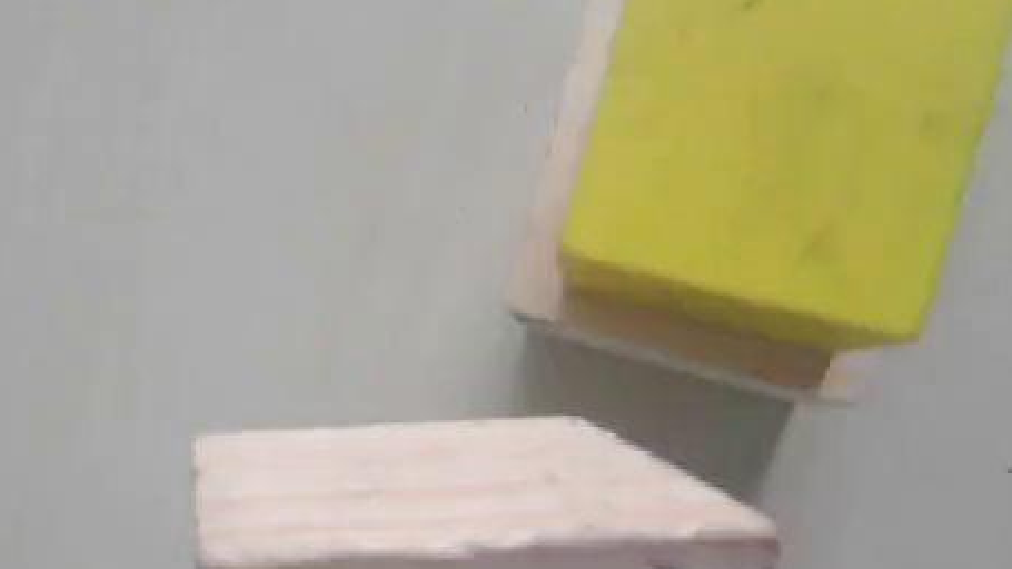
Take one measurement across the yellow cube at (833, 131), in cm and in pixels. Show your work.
Actual size ≈ 5.8 cm
Edges: (608, 72), (971, 168)
Size in pixels = √((971 - 608)² + (168 - 72)²) = 375 px
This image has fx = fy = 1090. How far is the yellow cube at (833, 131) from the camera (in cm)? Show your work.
Distance from the camera = focal length × actual size / size in pixels = 1090 × 5.8 / 375 = 16.9 cm
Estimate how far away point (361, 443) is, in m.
0.13
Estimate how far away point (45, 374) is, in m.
0.34
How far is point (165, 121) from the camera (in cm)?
33.2
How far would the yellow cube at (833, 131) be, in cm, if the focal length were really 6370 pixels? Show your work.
Distance from the camera = focal length × actual size / size in pixels = 6370 × 5.8 / 375 = 98.5 cm
